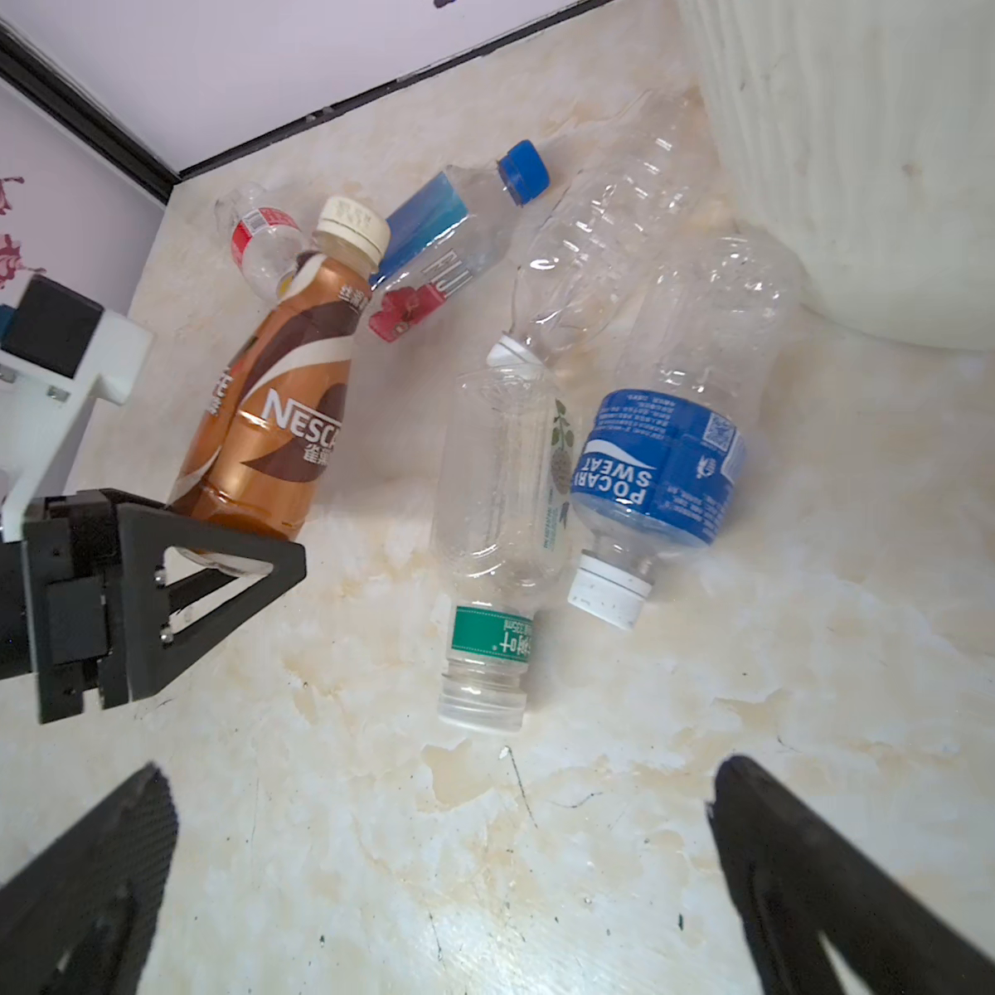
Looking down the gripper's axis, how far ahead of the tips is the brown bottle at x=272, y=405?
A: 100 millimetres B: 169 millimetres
B
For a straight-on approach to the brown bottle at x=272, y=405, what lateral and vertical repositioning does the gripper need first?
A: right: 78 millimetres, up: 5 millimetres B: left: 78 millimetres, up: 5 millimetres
B
